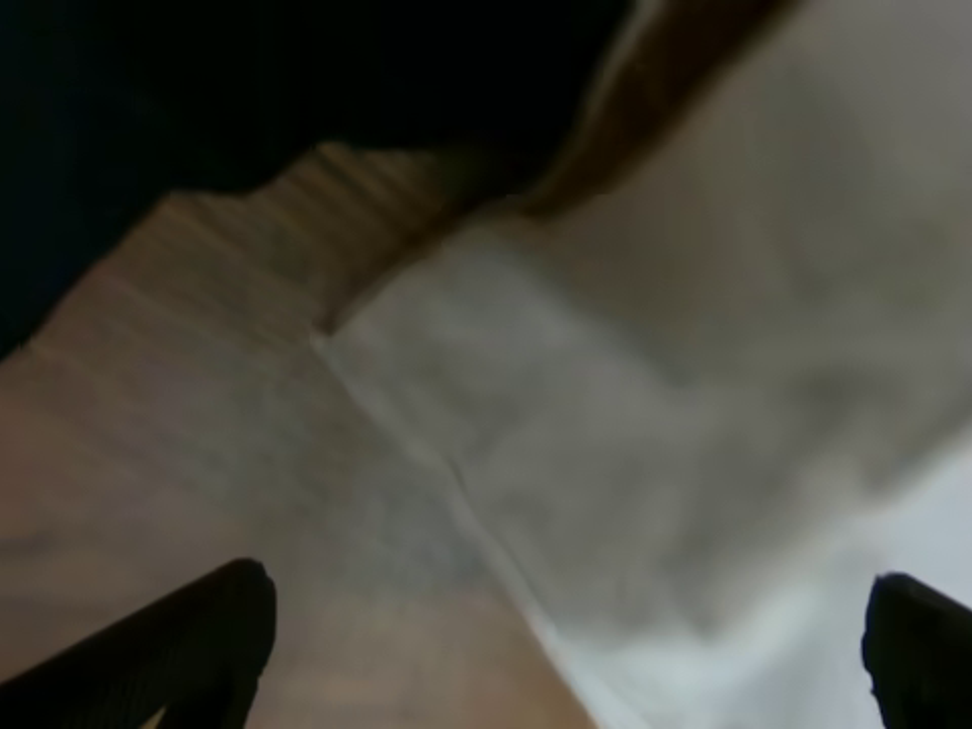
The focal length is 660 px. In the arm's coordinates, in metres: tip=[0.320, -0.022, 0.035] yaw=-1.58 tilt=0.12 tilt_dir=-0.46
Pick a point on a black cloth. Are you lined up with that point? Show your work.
Black cloth: pixel (106, 102)
Going straight down, the gripper lands at: (557, 452)
Offset right in the image ~ -0.075 m
Offset up in the image ~ 0.067 m
Image right, in the arm's axes = (cos(yaw), sin(yaw)) = (cos(-1.58), sin(-1.58)) = (-0.009, -1.000)
Image up, in the arm's axes = (-sin(yaw), cos(yaw)) = (1.000, -0.009)
Move = offset right * image right + offset up * image up = -0.075 * (-0.009, -1.000) + 0.067 * (1.000, -0.009) = (0.068, 0.074) m
Target = tip + move = (0.320, -0.022) + (0.068, 0.074) = (0.388, 0.052) m
Length of the move = sqrt(0.068**2 + 0.074**2) = 0.100 m
Lined up (within 0.02 m)? 0.100 >= 0.02, so no
